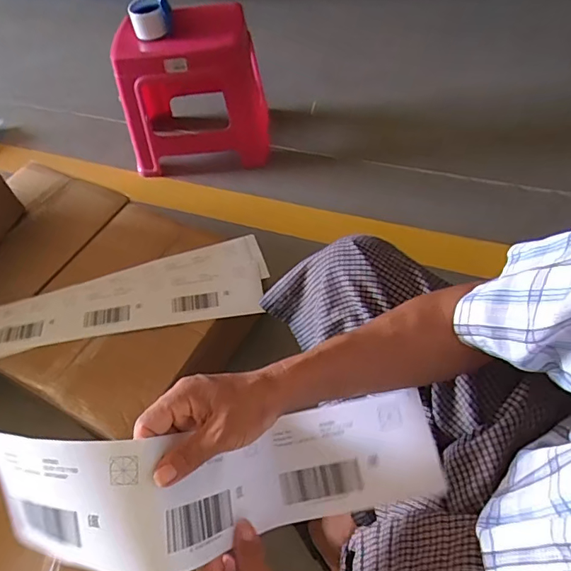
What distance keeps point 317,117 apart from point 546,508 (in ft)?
3.700

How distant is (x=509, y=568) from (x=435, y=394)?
0.659 ft

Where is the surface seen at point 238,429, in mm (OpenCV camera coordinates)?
(-38, 113, 361)

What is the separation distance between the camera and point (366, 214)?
1.093 m

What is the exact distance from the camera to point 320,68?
130.6 cm

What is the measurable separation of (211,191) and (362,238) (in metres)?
0.658

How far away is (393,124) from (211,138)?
451 mm

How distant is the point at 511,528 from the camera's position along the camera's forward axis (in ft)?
1.048

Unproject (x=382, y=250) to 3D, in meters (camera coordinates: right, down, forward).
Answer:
(0.110, -0.039, 0.540)

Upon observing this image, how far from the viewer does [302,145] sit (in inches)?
51.86

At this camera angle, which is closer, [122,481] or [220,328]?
[122,481]

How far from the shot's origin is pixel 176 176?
1186 mm

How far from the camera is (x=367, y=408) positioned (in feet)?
1.543

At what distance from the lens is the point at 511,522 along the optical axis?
1.062ft

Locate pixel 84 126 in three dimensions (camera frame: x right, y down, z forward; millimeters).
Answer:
(-562, -445, 1283)

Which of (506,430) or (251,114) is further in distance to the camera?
(251,114)

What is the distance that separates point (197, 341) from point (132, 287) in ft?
0.501

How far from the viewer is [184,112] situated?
138.5 cm

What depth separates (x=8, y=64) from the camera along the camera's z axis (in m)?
1.612

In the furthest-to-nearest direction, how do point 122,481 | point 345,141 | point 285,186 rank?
point 345,141, point 285,186, point 122,481

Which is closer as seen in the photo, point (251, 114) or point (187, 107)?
point (251, 114)

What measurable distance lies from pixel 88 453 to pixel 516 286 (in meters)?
0.357

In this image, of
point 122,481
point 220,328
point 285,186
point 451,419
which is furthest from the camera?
point 285,186
